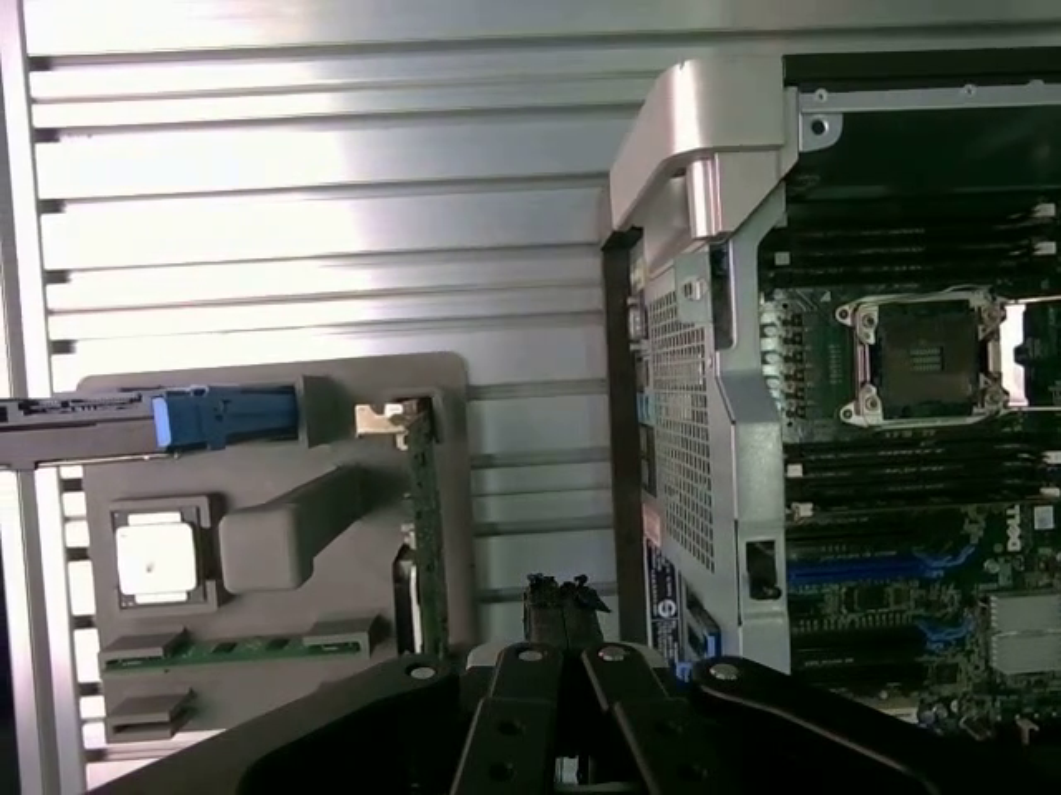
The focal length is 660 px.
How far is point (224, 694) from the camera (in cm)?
36.9
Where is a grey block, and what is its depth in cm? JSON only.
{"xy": [271, 539], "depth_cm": 23.1}
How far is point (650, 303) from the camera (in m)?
0.318
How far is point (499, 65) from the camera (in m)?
0.372
